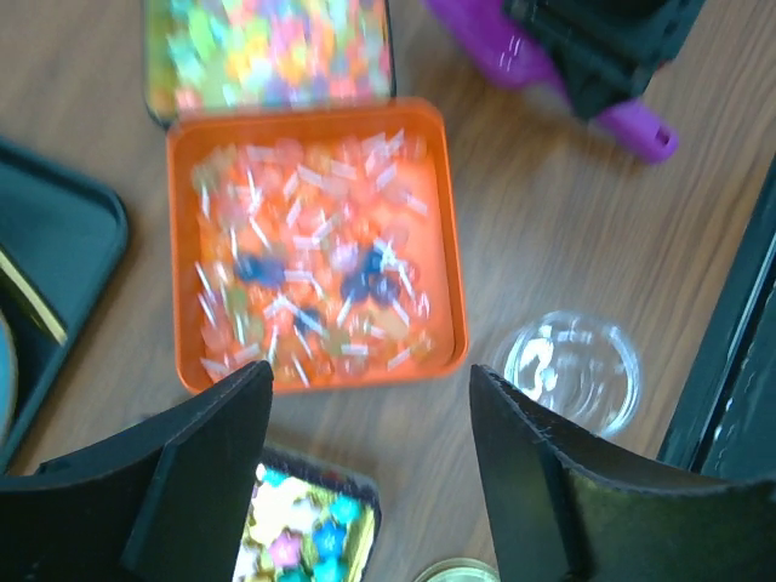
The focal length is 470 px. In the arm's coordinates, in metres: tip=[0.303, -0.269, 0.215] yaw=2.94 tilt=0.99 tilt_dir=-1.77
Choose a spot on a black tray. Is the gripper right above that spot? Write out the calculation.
Black tray: at (63, 221)
Spot straight below the gripper: (381, 367)
Offset right in the picture: about -0.241 m
Offset up in the picture: about 0.109 m
Picture right, in the arm's axes = (cos(yaw), sin(yaw)) = (cos(2.94), sin(2.94)) = (-0.980, 0.200)
Picture up, in the arm's axes = (-sin(yaw), cos(yaw)) = (-0.200, -0.980)
Move = offset right * picture right + offset up * picture up = -0.241 * (-0.980, 0.200) + 0.109 * (-0.200, -0.980) = (0.214, -0.155) m
Goal = tip + move = (0.303, -0.269) + (0.214, -0.155) = (0.517, -0.424) m
Distance to move = sqrt(0.214^2 + (-0.155)^2) = 0.264 m
Lined up (within 0.02 m)? 0.264 >= 0.02, so no
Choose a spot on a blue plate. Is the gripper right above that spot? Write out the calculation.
Blue plate: at (6, 344)
Spot straight below the gripper: (381, 367)
Offset right in the picture: about -0.251 m
Offset up in the picture: about 0.015 m
Picture right, in the arm's axes = (cos(yaw), sin(yaw)) = (cos(2.94), sin(2.94)) = (-0.980, 0.200)
Picture up, in the arm's axes = (-sin(yaw), cos(yaw)) = (-0.200, -0.980)
Move = offset right * picture right + offset up * picture up = -0.251 * (-0.980, 0.200) + 0.015 * (-0.200, -0.980) = (0.243, -0.065) m
Goal = tip + move = (0.303, -0.269) + (0.243, -0.065) = (0.546, -0.334) m
Distance to move = sqrt(0.243^2 + (-0.065)^2) = 0.252 m
Lined up (within 0.02 m)? 0.252 >= 0.02, so no
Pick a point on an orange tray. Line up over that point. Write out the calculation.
Orange tray: at (192, 140)
Spot straight below the gripper: (381, 367)
Offset right in the picture: about -0.132 m
Offset up in the picture: about 0.158 m
Picture right, in the arm's axes = (cos(yaw), sin(yaw)) = (cos(2.94), sin(2.94)) = (-0.980, 0.200)
Picture up, in the arm's axes = (-sin(yaw), cos(yaw)) = (-0.200, -0.980)
Move = offset right * picture right + offset up * picture up = -0.132 * (-0.980, 0.200) + 0.158 * (-0.200, -0.980) = (0.098, -0.181) m
Goal = tip + move = (0.303, -0.269) + (0.098, -0.181) = (0.401, -0.450) m
Distance to move = sqrt(0.098^2 + (-0.181)^2) = 0.206 m
Already lined up (within 0.02 m)? 0.206 >= 0.02, so no
